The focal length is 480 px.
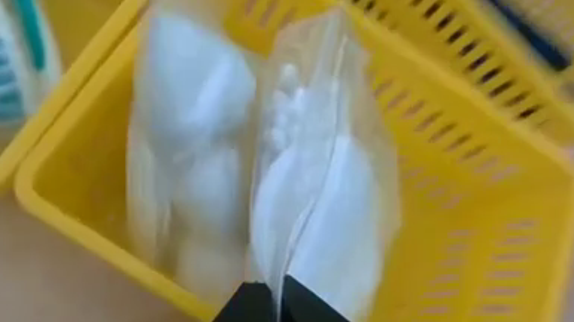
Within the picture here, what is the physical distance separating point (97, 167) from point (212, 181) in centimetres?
5.0

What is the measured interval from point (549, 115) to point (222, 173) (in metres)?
0.14

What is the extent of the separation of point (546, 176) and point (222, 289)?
0.13m

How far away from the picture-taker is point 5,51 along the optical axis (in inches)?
5.61

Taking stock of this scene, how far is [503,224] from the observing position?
0.623ft

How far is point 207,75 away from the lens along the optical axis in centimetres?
12.8

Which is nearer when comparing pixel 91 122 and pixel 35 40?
pixel 91 122

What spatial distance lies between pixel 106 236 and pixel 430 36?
0.495 feet

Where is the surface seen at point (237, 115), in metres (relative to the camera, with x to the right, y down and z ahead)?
(-0.014, -0.012, 0.132)

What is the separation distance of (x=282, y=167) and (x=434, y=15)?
0.12m

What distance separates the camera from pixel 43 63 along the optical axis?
0.15 m

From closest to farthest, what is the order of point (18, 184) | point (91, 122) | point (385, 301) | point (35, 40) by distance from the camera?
point (18, 184), point (91, 122), point (35, 40), point (385, 301)

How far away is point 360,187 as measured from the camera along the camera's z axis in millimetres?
130

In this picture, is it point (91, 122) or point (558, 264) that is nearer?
point (91, 122)

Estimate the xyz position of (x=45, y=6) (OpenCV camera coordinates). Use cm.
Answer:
(-9.7, -6.2, 18.8)

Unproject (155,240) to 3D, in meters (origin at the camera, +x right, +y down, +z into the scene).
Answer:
(-0.036, 0.022, 0.126)

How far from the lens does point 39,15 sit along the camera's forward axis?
15.4 centimetres

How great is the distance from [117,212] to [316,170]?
85 mm

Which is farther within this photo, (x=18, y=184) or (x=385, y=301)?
(x=385, y=301)

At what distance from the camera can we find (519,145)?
7.15 inches

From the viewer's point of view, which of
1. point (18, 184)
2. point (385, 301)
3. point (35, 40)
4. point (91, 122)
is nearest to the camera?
point (18, 184)

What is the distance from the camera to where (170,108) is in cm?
12.4

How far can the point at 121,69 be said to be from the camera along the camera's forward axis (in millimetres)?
130
